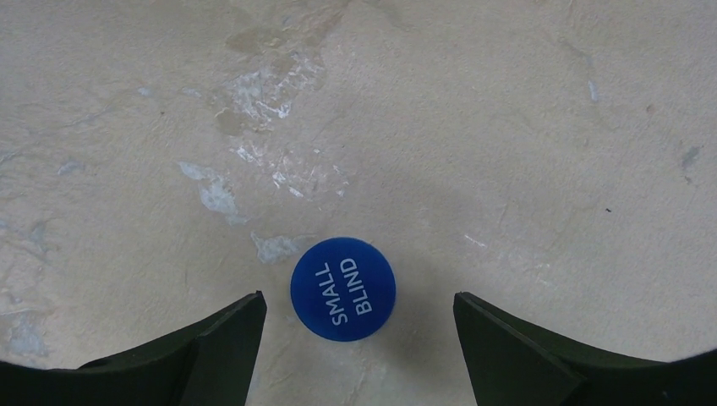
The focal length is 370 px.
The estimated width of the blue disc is 1.9 inches.
